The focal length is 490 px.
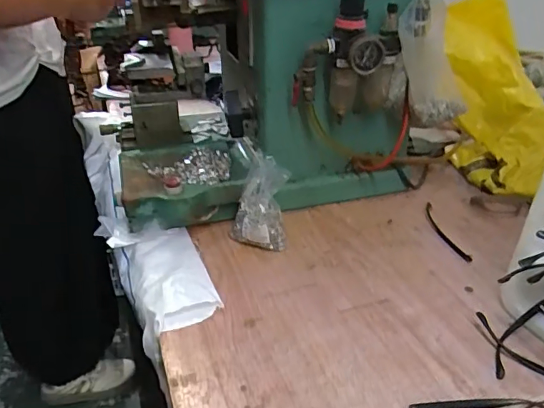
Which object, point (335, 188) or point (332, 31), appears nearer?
point (332, 31)

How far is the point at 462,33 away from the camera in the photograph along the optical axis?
76.9 centimetres

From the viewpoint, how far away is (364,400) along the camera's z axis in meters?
0.439

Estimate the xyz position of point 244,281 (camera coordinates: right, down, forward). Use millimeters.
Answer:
(-33, 93, 590)

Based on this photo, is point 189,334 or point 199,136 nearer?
point 189,334

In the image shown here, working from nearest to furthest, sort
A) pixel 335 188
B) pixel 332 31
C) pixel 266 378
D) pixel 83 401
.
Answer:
pixel 266 378 → pixel 332 31 → pixel 335 188 → pixel 83 401

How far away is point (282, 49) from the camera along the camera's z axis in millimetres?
621

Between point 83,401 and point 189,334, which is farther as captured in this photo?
point 83,401

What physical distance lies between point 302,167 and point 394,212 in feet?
0.491

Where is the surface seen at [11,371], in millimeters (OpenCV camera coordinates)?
(-747, 479, 1383)

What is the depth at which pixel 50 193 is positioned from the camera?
1029 mm

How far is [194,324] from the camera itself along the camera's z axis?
52.5cm

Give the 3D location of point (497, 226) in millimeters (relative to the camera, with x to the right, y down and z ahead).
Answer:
(310, 30, 682)

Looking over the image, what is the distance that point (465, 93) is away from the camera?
805 millimetres

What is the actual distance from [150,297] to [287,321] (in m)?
0.158

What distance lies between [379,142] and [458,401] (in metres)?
0.384

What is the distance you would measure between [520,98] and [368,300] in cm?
44.1

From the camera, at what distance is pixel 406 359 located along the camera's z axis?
0.481m

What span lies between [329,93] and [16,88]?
1.993 feet

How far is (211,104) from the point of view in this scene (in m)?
1.132

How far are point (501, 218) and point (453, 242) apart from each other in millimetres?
106

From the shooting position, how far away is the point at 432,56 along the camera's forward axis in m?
0.586

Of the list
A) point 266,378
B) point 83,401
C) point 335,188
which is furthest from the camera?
point 83,401
